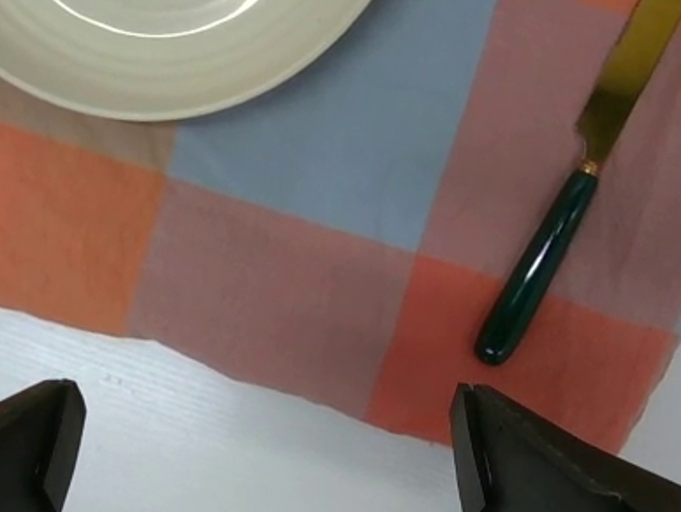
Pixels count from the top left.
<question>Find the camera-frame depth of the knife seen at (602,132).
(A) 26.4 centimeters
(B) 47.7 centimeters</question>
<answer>A</answer>
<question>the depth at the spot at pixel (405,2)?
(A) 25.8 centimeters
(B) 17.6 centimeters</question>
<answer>A</answer>
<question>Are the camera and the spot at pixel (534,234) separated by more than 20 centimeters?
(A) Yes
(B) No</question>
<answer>A</answer>
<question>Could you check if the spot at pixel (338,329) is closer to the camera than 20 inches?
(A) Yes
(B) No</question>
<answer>A</answer>
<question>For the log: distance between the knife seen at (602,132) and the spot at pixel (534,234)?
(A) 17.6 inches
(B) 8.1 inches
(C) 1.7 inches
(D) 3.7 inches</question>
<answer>C</answer>
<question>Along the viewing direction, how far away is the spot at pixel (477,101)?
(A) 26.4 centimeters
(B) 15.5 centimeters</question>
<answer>A</answer>
